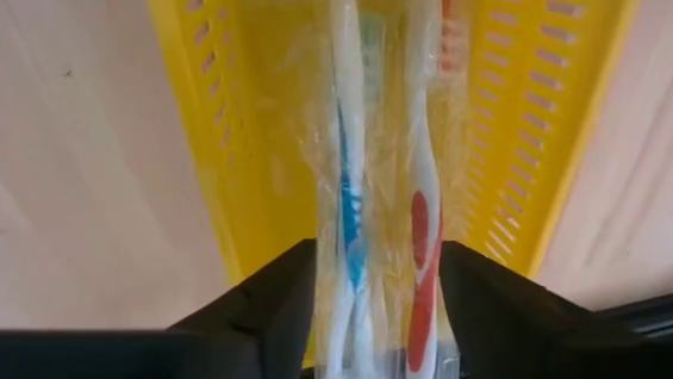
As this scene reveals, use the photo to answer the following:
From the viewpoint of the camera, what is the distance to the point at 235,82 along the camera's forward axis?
0.12 metres

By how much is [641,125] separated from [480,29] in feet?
0.40

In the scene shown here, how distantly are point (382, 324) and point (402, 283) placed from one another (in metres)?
0.02

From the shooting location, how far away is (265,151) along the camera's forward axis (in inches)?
6.11

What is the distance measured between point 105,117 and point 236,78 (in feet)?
0.19

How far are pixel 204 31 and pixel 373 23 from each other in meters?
0.05

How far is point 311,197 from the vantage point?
0.567ft

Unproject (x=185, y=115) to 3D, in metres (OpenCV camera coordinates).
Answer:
(-0.035, -0.017, 0.090)

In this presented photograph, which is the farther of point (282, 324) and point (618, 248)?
point (618, 248)

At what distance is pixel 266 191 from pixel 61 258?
0.318 ft

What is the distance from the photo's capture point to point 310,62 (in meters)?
0.14

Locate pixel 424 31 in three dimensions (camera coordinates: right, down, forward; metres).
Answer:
(0.028, -0.050, 0.121)

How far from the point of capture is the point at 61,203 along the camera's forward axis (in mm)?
158

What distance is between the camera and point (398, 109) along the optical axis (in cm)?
12.6

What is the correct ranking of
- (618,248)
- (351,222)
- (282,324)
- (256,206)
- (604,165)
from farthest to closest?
(618,248) > (604,165) > (256,206) > (351,222) > (282,324)

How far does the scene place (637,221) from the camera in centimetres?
23.6

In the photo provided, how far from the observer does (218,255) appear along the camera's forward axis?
18.9 centimetres

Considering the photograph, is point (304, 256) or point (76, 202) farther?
point (76, 202)

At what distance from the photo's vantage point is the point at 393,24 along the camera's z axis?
126mm

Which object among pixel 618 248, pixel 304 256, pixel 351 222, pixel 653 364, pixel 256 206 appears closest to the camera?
pixel 653 364

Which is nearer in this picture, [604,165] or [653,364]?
[653,364]

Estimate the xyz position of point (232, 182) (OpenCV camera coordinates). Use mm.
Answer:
(-31, -2, 116)
